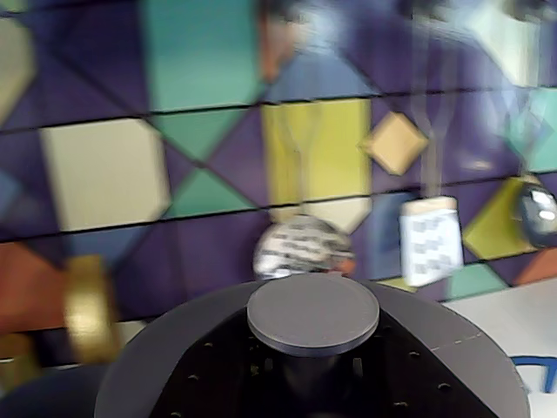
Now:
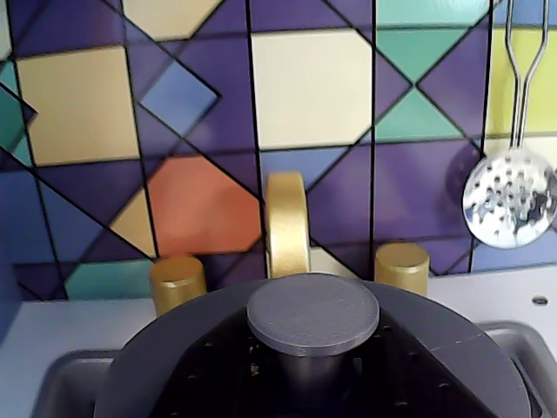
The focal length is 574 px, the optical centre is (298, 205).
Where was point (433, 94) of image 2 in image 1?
[224, 171]
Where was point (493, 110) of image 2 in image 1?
[279, 181]
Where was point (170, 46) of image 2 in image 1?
out of view
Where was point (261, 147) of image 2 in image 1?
[69, 229]
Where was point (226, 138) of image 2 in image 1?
[36, 223]
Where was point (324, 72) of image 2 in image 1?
[120, 159]
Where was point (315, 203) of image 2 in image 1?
[127, 278]
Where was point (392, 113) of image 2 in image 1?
[187, 191]
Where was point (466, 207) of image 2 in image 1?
[258, 272]
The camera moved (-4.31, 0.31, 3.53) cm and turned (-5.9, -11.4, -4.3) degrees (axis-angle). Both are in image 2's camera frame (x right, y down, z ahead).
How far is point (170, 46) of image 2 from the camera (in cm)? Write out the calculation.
Match in image 1: out of view, so can't triangulate
Depth by eye ≈ 26.6 cm
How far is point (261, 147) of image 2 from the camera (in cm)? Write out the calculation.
Match in image 1: (69, 229)
Lens distortion: too large to triangulate
Depth by eye ≈ 29.0 cm
